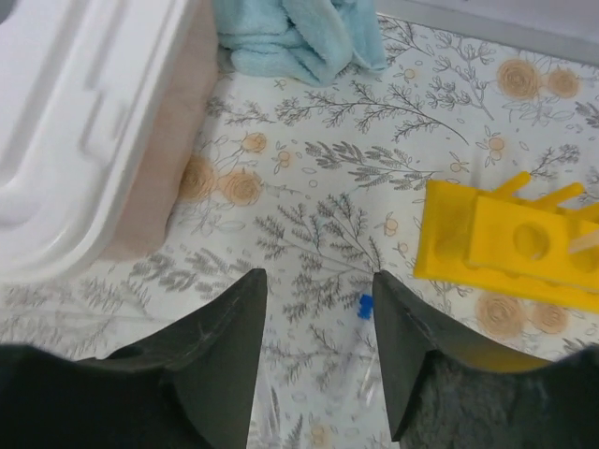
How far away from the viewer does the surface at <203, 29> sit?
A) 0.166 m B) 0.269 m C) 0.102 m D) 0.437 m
B) 0.269 m
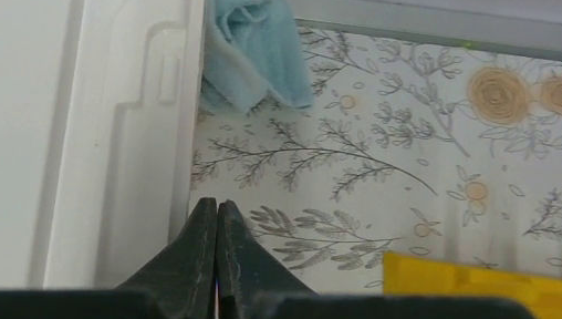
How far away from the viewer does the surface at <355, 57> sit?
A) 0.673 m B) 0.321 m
B) 0.321 m
